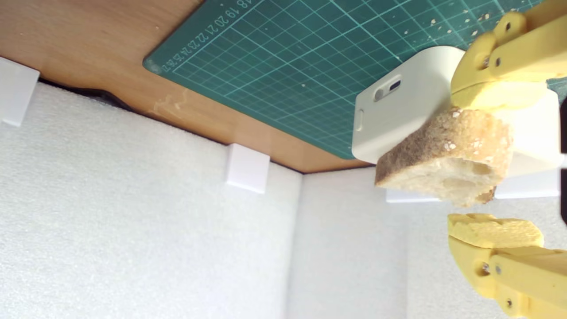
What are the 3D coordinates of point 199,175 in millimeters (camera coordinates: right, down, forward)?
(-113, 17, 498)

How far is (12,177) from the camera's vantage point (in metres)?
0.36

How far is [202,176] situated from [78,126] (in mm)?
175

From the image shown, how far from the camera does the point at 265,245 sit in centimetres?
55.9

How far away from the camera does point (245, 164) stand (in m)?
0.55

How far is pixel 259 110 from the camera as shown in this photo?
15.40 inches

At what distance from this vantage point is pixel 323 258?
539mm

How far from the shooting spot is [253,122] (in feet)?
1.43

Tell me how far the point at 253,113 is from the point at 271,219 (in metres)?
0.24

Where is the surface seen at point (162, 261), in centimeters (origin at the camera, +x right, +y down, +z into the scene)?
(-15.1, 13.2, 44.9)

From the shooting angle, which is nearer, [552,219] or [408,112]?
[408,112]

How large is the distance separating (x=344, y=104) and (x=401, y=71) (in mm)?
86

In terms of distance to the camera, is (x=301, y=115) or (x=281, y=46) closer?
(x=281, y=46)

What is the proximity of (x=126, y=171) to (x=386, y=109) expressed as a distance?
334 millimetres

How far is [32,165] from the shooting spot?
1.228ft

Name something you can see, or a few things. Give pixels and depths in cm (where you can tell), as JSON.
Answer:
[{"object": "bread", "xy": [447, 159]}, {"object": "white block", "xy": [407, 97], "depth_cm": 25.0}]

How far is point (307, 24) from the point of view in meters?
0.24

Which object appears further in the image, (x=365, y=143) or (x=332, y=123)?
(x=332, y=123)
